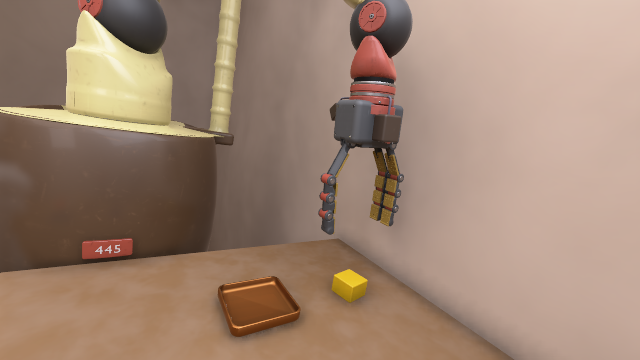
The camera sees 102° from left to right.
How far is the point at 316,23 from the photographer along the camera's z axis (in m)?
0.78

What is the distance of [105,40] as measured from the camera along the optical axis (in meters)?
0.42

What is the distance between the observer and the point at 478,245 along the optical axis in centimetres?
37.5

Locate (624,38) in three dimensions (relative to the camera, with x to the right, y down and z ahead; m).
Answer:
(0.312, -0.145, 0.267)

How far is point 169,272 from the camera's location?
40.0cm

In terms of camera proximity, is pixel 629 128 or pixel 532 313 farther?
pixel 532 313

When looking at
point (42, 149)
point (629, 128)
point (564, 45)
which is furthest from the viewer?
point (42, 149)

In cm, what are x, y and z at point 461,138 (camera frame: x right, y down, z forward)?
(21.9, -6.4, 40.2)

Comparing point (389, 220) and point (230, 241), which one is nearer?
point (389, 220)

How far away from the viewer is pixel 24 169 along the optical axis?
0.35 metres

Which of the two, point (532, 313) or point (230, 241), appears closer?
point (532, 313)

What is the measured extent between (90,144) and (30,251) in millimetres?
172

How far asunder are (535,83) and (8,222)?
28.53 inches

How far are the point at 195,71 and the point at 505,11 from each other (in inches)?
79.73

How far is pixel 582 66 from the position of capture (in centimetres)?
29.2

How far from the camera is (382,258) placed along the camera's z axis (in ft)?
1.73

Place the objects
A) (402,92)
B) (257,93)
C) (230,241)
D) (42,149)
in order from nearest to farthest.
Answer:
1. (42,149)
2. (402,92)
3. (257,93)
4. (230,241)

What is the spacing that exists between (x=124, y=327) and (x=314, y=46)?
2.559 feet

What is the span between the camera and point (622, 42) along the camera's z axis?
0.879 feet

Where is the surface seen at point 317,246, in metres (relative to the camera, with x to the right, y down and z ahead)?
(-0.006, 0.148, 0.581)

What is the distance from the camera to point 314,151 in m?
0.76

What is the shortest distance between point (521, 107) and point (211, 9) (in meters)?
2.18

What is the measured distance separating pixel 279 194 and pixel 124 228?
22.32 inches
